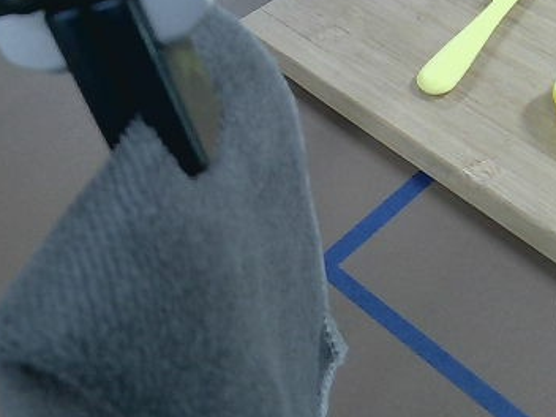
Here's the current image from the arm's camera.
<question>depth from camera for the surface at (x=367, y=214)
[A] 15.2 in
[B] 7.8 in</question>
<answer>A</answer>
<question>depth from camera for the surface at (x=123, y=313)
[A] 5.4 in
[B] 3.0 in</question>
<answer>A</answer>
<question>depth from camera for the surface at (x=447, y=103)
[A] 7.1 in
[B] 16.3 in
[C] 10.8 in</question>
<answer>B</answer>
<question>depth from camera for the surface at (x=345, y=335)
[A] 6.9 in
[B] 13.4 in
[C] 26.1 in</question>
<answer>B</answer>
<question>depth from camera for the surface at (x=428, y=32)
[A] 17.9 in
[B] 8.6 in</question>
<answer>A</answer>
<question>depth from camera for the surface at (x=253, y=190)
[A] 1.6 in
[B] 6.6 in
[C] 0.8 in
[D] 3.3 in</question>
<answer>B</answer>
